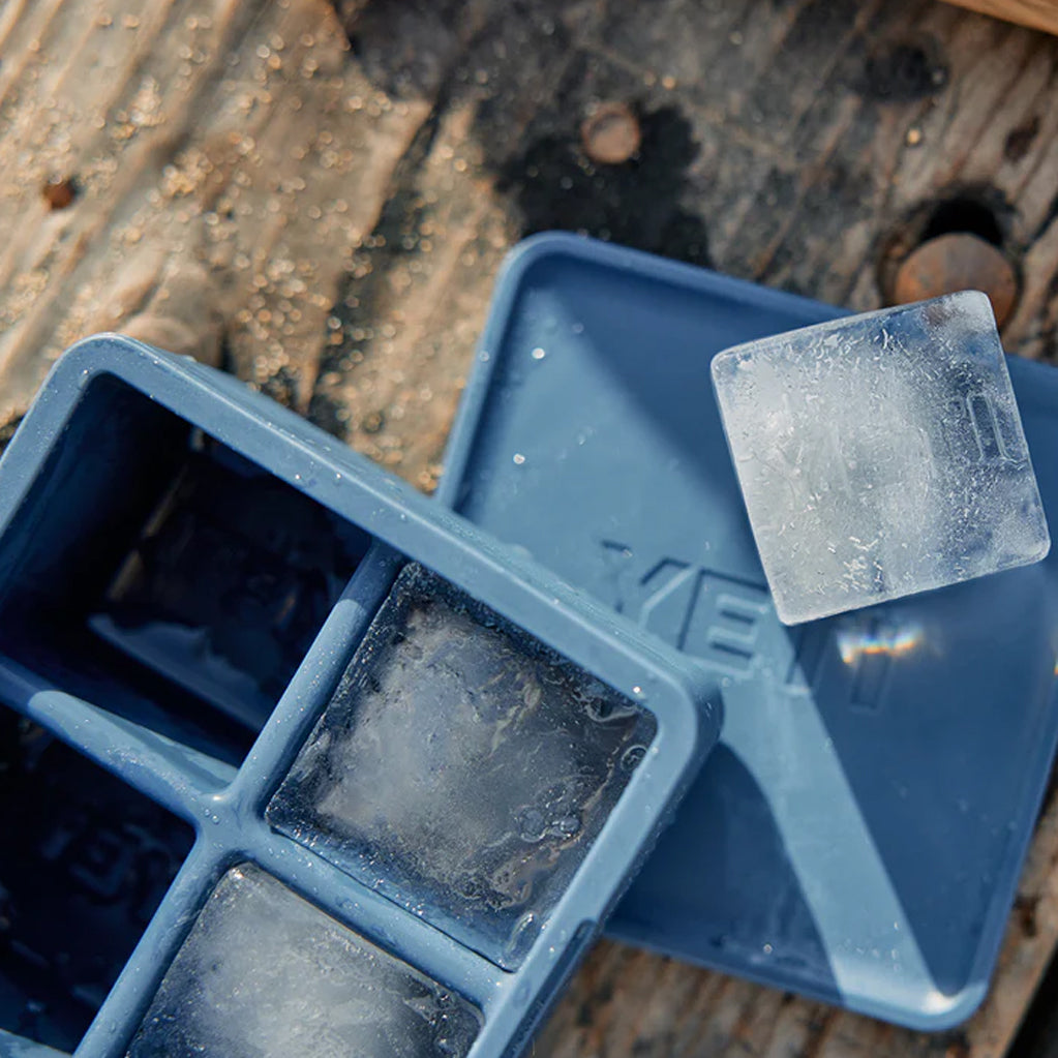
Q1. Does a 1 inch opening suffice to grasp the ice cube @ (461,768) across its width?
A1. No

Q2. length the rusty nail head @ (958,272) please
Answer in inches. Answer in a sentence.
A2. I'd guess 0.9 inches.

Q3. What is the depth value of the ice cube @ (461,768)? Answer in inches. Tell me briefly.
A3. 10.6 inches or so.

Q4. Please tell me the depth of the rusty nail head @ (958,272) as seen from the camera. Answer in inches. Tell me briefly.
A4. Maybe 12.2 inches.

